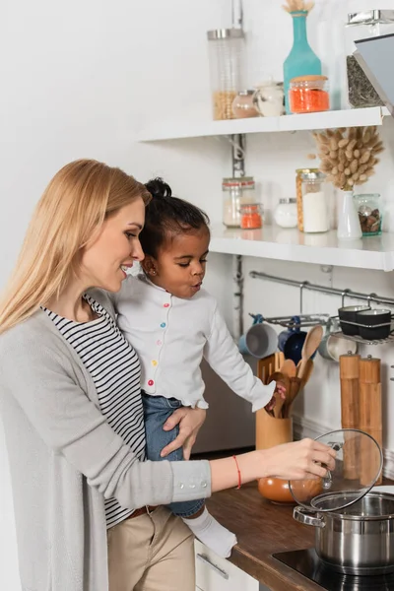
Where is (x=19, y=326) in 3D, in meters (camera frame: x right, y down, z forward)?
(-0.28, 0.05, 1.38)

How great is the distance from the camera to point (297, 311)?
2.39 meters

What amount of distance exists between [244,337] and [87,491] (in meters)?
0.94

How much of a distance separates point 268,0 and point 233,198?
53cm

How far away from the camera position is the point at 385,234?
202cm

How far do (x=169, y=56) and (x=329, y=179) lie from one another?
2.29 feet

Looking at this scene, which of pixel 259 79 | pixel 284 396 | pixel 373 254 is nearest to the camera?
pixel 373 254

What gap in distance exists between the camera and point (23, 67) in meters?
2.24

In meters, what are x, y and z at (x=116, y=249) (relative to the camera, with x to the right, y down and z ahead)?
(-0.13, -0.07, 1.43)

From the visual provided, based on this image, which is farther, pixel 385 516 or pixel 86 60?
pixel 86 60

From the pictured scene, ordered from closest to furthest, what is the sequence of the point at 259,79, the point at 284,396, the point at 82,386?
the point at 82,386, the point at 284,396, the point at 259,79

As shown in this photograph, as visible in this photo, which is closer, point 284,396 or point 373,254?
point 373,254

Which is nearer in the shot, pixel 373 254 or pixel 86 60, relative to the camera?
pixel 373 254

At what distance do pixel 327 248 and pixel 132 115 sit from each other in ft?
2.63

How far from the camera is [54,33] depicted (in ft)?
7.46

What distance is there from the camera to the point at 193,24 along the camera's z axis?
247 cm

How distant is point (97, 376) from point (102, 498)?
0.20 metres

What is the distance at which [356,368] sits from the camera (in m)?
2.06

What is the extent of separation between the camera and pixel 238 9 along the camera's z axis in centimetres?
248

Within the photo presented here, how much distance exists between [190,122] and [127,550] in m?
1.32

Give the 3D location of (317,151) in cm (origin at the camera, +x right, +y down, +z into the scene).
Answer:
(30, -36, 222)

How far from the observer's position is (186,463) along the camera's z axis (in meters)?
1.43

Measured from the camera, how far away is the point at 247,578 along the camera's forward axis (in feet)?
5.94
